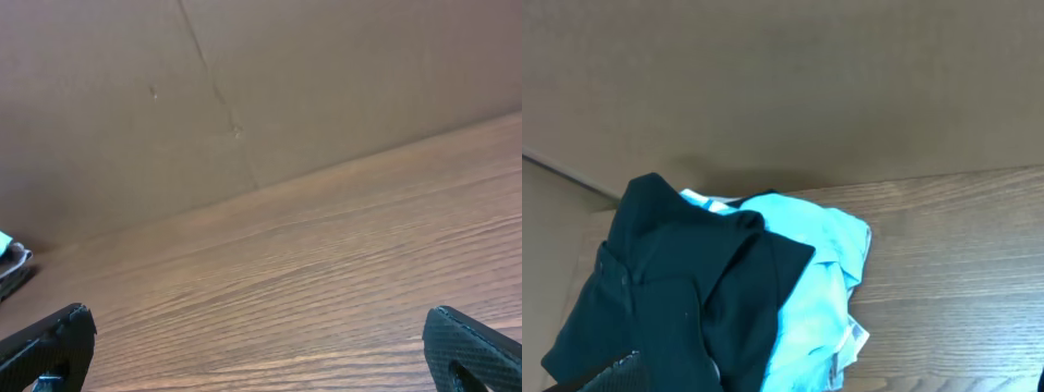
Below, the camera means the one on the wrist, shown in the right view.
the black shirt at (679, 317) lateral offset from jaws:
4.9 inches left
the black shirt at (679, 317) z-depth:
12.1 inches
